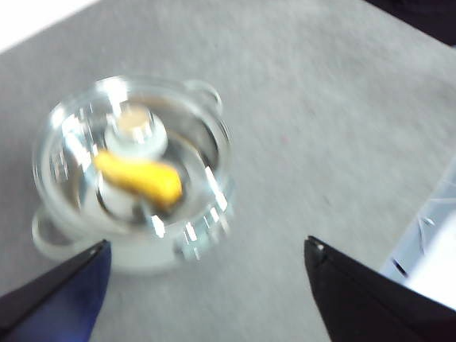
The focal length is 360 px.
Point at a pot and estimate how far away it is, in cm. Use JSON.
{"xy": [137, 256], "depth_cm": 43.6}
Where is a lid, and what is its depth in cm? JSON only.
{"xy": [67, 144], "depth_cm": 45.7}
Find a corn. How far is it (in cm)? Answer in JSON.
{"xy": [142, 176], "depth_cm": 48.8}
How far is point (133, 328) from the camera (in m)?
0.476
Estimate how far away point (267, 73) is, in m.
0.714
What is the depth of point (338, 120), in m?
0.666
